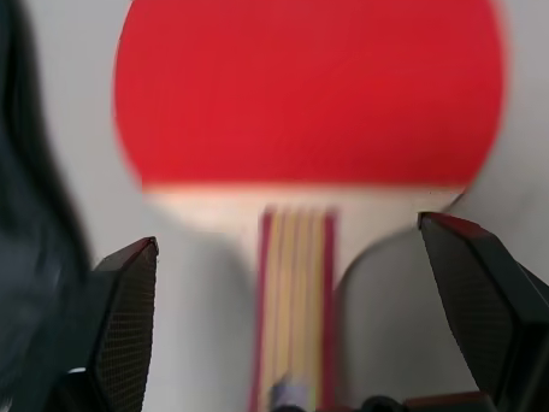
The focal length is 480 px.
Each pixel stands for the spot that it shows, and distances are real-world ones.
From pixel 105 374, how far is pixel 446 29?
0.175 metres

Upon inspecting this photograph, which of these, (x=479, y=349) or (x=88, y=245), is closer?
(x=479, y=349)

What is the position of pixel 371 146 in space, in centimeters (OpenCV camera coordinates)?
(3.7, -2.3, 18.0)

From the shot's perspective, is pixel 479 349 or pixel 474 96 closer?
pixel 479 349

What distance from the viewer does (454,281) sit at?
11.3 cm

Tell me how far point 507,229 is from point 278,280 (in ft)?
0.282

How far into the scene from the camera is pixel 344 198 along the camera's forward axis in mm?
178

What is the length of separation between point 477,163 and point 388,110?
0.128ft

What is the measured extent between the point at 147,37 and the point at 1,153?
0.247 feet

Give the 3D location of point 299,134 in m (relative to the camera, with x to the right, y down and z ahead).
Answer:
(0.010, -0.028, 0.185)

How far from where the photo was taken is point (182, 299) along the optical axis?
6.99 inches

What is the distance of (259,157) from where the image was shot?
0.606 ft

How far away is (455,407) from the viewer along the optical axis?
0.209 ft

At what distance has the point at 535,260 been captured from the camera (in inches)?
6.57

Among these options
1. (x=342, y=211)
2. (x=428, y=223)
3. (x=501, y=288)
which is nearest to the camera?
(x=501, y=288)

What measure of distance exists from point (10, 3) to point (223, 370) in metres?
0.182

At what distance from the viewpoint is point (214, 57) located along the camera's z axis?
19.7cm

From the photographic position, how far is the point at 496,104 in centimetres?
18.0

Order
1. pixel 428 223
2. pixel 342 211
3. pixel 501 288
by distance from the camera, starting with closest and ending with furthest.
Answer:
1. pixel 501 288
2. pixel 428 223
3. pixel 342 211

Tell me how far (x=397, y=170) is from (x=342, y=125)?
0.027m

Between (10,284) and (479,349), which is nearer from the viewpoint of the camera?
(479,349)

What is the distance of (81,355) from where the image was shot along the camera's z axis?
85 mm

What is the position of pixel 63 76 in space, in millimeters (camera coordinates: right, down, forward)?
(-89, -55, 203)
